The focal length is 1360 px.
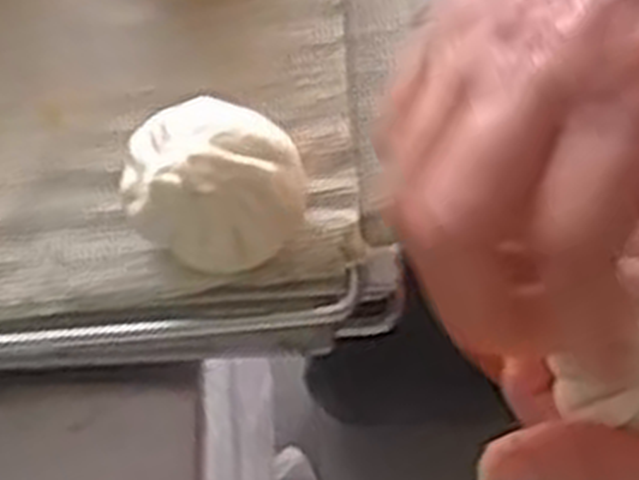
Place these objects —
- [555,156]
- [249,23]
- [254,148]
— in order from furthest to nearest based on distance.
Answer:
[249,23]
[254,148]
[555,156]

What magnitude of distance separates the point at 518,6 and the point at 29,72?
0.230 metres

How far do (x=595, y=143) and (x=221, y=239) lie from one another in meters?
0.196

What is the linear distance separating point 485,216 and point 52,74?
245mm

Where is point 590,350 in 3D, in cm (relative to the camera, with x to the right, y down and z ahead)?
(6.4, 2.6, 31.5)

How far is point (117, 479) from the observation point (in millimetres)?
485

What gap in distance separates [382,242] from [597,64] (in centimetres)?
18.0

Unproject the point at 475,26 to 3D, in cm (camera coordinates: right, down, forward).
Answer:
(3.6, -4.9, 31.1)

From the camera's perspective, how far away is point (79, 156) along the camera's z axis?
477 mm

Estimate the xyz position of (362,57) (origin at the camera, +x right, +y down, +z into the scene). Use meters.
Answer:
(0.015, -0.064, 0.483)

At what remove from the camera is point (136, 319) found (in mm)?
457

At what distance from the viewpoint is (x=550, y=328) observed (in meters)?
0.308

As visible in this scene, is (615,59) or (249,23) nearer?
(615,59)

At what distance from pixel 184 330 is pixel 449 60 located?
6.91 inches

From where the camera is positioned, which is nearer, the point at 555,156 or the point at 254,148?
the point at 555,156

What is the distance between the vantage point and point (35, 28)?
491 millimetres

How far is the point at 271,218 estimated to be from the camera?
458 mm

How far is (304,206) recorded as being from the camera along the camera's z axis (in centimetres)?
45.9

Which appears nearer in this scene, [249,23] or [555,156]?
[555,156]

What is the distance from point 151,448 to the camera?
0.490 m

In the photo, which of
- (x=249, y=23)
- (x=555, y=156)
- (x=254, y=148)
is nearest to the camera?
(x=555, y=156)

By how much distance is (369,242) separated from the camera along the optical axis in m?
0.455

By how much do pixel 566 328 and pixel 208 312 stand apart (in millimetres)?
172
